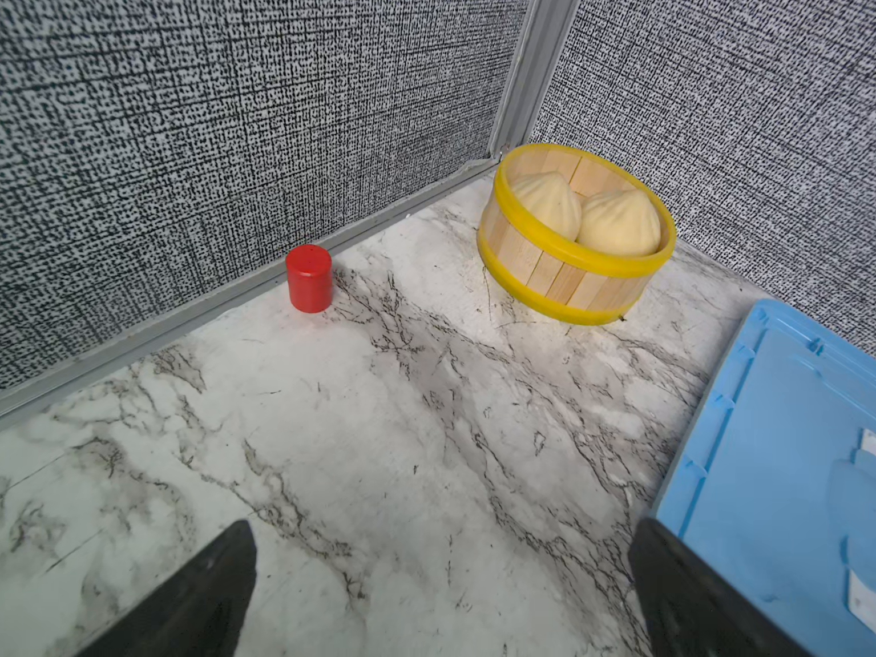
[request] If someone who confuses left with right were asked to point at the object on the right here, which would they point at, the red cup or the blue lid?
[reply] the red cup
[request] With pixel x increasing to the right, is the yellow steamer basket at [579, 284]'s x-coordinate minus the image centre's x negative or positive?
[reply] positive
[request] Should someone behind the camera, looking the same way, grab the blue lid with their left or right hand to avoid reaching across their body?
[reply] right
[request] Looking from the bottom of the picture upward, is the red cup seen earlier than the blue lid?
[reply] no
